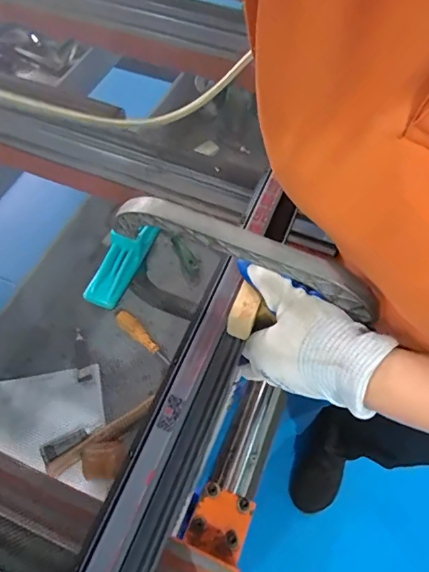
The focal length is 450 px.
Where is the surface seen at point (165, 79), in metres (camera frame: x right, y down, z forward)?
(-0.155, -0.656, 1.442)

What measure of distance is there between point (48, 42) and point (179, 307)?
46.47 inches

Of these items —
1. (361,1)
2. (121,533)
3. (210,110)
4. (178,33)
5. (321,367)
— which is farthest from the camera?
(210,110)

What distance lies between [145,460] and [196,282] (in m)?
0.633

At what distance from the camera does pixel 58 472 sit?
2.342ft

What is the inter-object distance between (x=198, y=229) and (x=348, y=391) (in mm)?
154

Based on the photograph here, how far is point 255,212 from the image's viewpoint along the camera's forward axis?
1.367 ft

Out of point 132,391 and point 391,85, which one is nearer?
point 391,85

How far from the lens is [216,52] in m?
0.733

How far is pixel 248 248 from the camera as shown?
327mm

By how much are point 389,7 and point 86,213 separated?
818mm

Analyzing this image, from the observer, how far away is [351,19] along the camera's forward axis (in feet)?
0.569

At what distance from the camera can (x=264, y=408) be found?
49.4cm

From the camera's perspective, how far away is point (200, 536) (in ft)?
1.309

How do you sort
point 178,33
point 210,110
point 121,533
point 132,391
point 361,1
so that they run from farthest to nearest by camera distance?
point 210,110
point 132,391
point 178,33
point 121,533
point 361,1

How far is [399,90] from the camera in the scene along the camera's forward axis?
0.598 ft

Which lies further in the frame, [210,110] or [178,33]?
[210,110]

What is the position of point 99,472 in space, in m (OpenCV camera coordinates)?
(-0.174, 0.281, 0.684)

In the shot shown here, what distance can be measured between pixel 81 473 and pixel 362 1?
2.391 feet

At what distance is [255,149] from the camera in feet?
3.664

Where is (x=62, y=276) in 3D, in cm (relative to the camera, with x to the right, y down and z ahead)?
(-29.0, -1.9, 86.3)

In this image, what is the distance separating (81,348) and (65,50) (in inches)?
36.73

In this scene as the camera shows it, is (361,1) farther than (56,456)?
No
